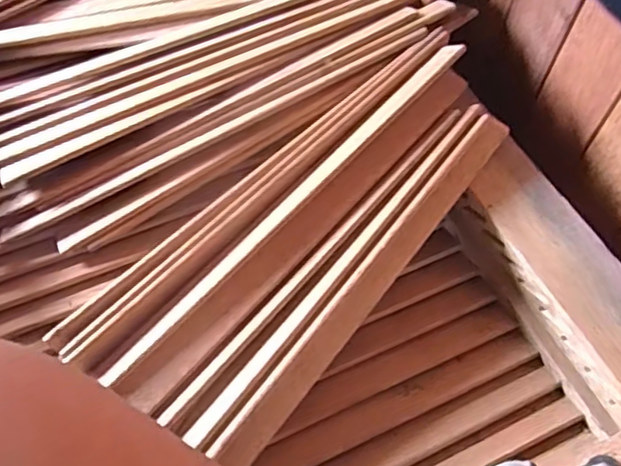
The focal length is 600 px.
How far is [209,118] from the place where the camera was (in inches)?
19.79

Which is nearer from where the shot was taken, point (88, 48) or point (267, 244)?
point (267, 244)

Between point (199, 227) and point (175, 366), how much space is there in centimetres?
10.0

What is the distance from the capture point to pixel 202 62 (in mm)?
529

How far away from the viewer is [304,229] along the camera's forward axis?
1.439 feet

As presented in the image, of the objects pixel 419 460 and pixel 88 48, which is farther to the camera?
pixel 88 48

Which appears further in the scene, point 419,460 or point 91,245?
point 91,245

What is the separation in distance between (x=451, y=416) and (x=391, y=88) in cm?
25.5

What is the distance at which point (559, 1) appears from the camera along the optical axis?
1.581 feet

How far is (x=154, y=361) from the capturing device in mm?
402

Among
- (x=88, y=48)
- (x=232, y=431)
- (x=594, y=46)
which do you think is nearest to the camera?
(x=232, y=431)

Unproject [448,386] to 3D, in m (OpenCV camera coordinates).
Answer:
(0.100, 0.111, 0.439)

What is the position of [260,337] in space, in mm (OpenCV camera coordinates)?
(-34, 72, 411)

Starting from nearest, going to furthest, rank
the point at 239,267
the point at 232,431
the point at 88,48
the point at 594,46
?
the point at 232,431 < the point at 239,267 < the point at 594,46 < the point at 88,48

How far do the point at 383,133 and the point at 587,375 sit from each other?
0.739ft

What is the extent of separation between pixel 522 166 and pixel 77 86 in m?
0.399

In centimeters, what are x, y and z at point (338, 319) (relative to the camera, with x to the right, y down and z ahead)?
(1.9, 5.9, 41.2)

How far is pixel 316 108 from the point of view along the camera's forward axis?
0.503m

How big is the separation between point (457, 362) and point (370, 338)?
6.6cm

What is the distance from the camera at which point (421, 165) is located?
1.513ft

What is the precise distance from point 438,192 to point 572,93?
154mm

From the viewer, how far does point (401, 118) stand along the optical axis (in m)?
0.467

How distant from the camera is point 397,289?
1.566 ft
